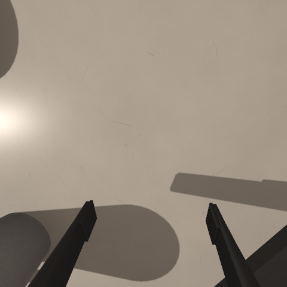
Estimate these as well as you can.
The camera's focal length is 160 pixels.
**Which is farther out, the surface at (x=250, y=80) or the surface at (x=256, y=238)?**
The surface at (x=256, y=238), I'd say.

**What is the distance between the camera and the cup at (x=6, y=252)?**
Depth: 13.1 centimeters.

**Which is at a greater distance from the camera, the surface at (x=98, y=184) or the surface at (x=278, y=259)?**
The surface at (x=278, y=259) is further.

**What's the range from the camera to the surface at (x=131, y=133)?**
Roughly 12.4 centimeters.

**please estimate depth for the surface at (x=7, y=76)**
13.3 centimeters or so.

